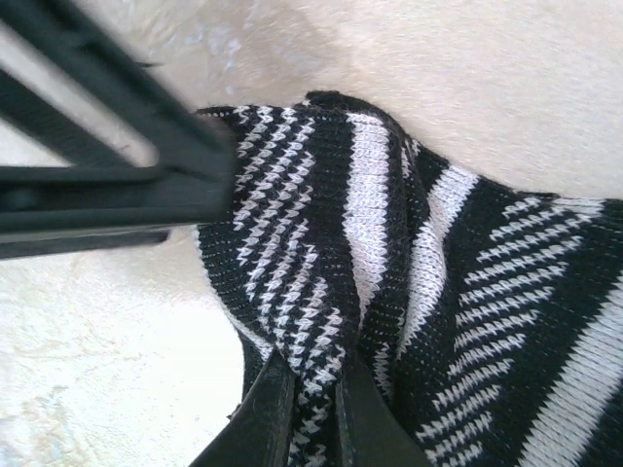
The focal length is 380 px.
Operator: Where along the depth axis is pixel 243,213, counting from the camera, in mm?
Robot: 91 mm.
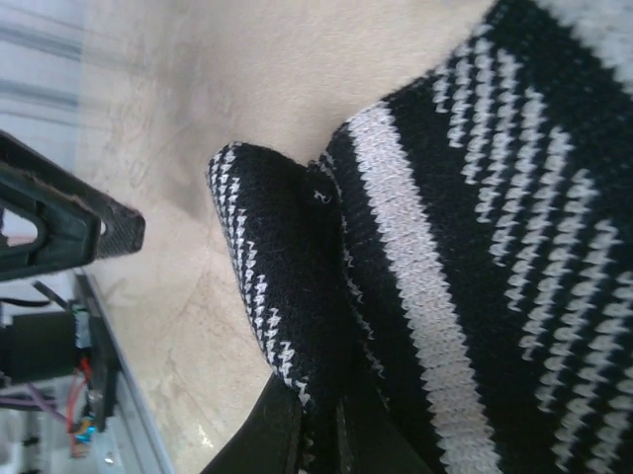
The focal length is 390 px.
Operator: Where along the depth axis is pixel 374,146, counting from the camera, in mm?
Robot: 80 mm.
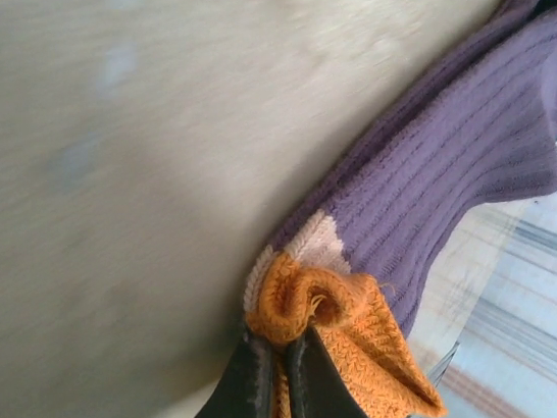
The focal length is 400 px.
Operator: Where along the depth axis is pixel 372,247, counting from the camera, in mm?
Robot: 107 mm.
